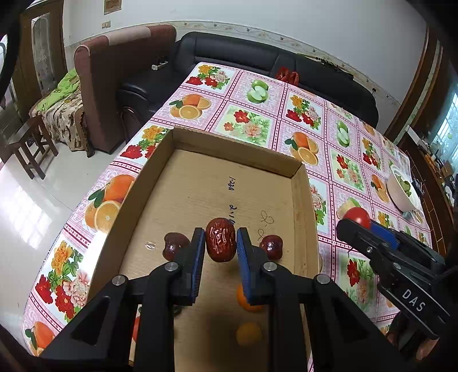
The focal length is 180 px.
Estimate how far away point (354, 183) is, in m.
0.292
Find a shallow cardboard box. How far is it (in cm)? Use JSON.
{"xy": [180, 189], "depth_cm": 22.1}
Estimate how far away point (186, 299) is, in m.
0.066
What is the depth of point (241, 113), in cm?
34.0
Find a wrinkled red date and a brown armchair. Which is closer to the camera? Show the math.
Wrinkled red date: pixel (220, 231), depth ≈ 11.6 cm
Brown armchair: pixel (105, 59), depth ≈ 69.3 cm
Depths: 11.6 < 69.3
Answer: wrinkled red date
